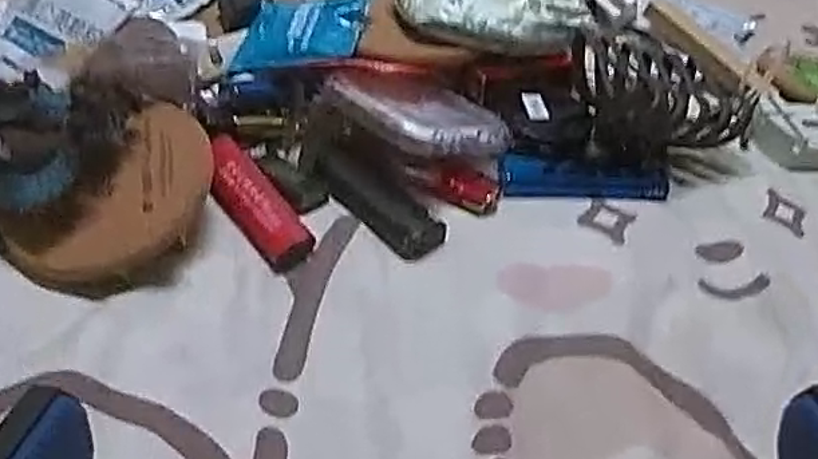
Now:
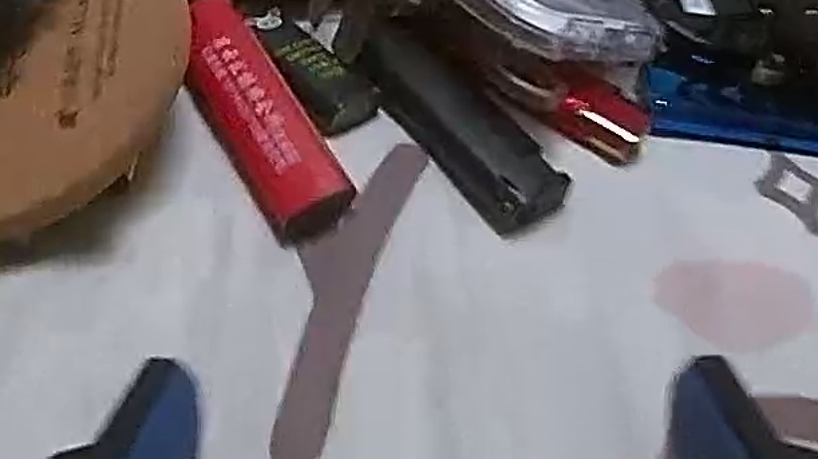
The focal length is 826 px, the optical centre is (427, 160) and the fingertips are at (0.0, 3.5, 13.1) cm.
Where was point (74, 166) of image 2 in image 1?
[154, 232]
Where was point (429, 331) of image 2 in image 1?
[362, 314]
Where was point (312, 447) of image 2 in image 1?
[296, 370]
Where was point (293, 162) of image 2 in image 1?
[278, 226]
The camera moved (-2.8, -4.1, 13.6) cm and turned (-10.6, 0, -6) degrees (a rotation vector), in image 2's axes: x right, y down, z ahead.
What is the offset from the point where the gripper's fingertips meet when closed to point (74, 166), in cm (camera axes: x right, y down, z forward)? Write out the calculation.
In image 1: (154, 232)
Lens distortion: noticeable, but triangulation still works here
Corrected for the turn = (154, 232) rotated by (10.6, 0, 6) degrees = (155, 50)
Disparity in y = 50 - 166 = -116 px
Pixels from centre = 50 - 160 = -110 px
Depth = (focal length * move down - pixels from centre * move ahead) / disparity = (826 * (-4.1) - (-110) * 13.6) / (-116) = (-3386.6 - (-1496)) / (-116) = -1890.6 / (-116) = 16.3 cm
Right of the camera: about -7.5 cm
Down from the camera: about 0.1 cm
Offset = (right, down, depth) - fingertips = (-7.5, 0.1, 16.3) - (0.0, 3.5, 13.1) = (-7.5, -3.4, 3.2) cm
Between the fingers? no
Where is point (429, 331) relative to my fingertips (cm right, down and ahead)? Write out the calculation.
In image 1: (362, 314)
Lens distortion: small
Corrected for the turn = (362, 314) rotated by (10.6, 0, 6) degrees = (355, 152)
Disparity in y = 152 - 331 = -179 px
Pixels from centre = 152 - 160 = -8 px
Depth = (focal length * move down - pixels from centre * move ahead) / disparity = (826 * (-4.1) - (-8) * 13.6) / (-179) = (-3386.6 - (-108.8)) / (-179) = -3277.8 / (-179) = 18.3 cm
Right of the camera = (x - centre x) * depth / focal length = (429 - 427) * 18.3 / 826 = 0.0 cm
Down from the camera = (y - centre y) * depth / focal length = (331 - 160) * 18.3 / 826 = 3.8 cm
Offset = (right, down, depth) - fingertips = (0.0, 3.8, 18.3) - (0.0, 3.5, 13.1) = (0.0, 0.3, 5.2) cm
Between the fingers? no
